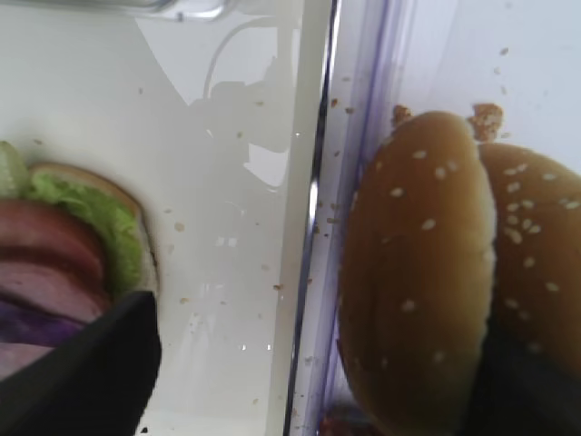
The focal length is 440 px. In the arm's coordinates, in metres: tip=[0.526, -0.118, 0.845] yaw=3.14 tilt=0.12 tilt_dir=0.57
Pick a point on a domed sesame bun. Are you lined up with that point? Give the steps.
Domed sesame bun: pixel (416, 274)
Where the gripper would land: (308, 213)
Error right in the image ≈ 0.026 m
Error up in the image ≈ 0.031 m, after correcting for the viewing angle (in raw pixels, the point is below the landing spot)
Image right, in the arm's axes = (cos(yaw), sin(yaw)) = (cos(3.14), sin(3.14)) = (-1.000, 0.002)
Image up, in the arm's axes = (-sin(yaw), cos(yaw)) = (-0.002, -1.000)
Move = error right × image right + error up × image up = 0.026 × (-1.000, 0.002) + 0.031 × (-0.002, -1.000) = (-0.026, -0.031) m
New position = tip + move = (0.526, -0.118) + (-0.026, -0.031) = (0.500, -0.149) m
Length of the move = √((-0.026)² + (-0.031)²) = 0.040 m
Lined up (within 0.02 m)? 0.040 ≥ 0.02, so no
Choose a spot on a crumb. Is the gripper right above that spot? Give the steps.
Crumb: pixel (487, 120)
Where the gripper would land: (308, 213)
Error right in the image ≈ 0.064 m
Error up in the image ≈ 0.039 m
Image right, in the arm's axes = (cos(yaw), sin(yaw)) = (cos(3.14), sin(3.14)) = (-1.000, 0.002)
Image up, in the arm's axes = (-sin(yaw), cos(yaw)) = (-0.002, -1.000)
Move = error right × image right + error up × image up = 0.064 × (-1.000, 0.002) + 0.039 × (-0.002, -1.000) = (-0.064, -0.039) m
New position = tip + move = (0.526, -0.118) + (-0.064, -0.039) = (0.462, -0.157) m
Length of the move = √((-0.064)² + (-0.039)²) = 0.075 m
Lined up (within 0.02 m)? 0.075 ≥ 0.02, so no
